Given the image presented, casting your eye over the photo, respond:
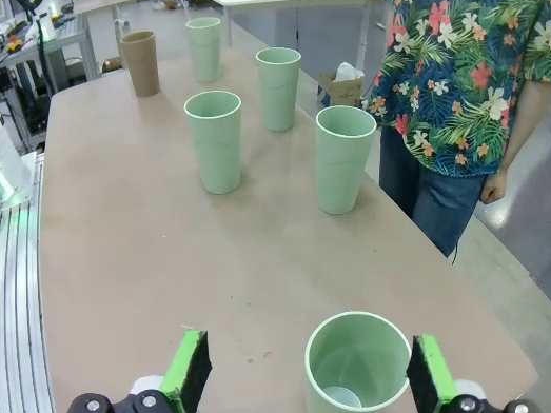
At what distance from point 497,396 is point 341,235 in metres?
0.337

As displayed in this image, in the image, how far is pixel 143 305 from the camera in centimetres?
49.8

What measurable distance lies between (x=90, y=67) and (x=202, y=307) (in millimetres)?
2394

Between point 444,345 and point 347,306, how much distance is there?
145mm

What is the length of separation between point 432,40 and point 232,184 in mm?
500

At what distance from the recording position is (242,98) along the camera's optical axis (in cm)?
90.8

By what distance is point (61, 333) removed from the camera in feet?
1.504

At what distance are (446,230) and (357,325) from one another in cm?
70.9

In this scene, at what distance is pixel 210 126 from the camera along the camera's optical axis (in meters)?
0.550

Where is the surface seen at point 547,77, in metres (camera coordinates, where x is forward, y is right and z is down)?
(0.560, 0.514, -0.254)

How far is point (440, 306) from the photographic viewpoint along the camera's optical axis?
1.608ft

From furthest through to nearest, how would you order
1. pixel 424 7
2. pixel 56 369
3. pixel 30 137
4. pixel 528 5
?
1. pixel 30 137
2. pixel 424 7
3. pixel 528 5
4. pixel 56 369

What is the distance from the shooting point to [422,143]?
2.643ft

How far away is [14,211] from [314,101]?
2153 millimetres

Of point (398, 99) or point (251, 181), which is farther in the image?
point (398, 99)

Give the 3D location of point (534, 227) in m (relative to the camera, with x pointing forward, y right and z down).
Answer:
(1.857, 1.522, 0.103)

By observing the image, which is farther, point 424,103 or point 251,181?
point 424,103

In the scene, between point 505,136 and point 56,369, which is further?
point 505,136

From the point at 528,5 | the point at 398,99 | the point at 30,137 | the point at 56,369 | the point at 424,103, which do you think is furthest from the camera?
the point at 30,137

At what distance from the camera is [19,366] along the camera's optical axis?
546mm

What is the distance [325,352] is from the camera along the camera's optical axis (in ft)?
1.087

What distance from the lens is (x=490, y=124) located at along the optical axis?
0.692m

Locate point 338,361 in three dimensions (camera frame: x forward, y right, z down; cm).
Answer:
(35.5, 6.4, 15.7)
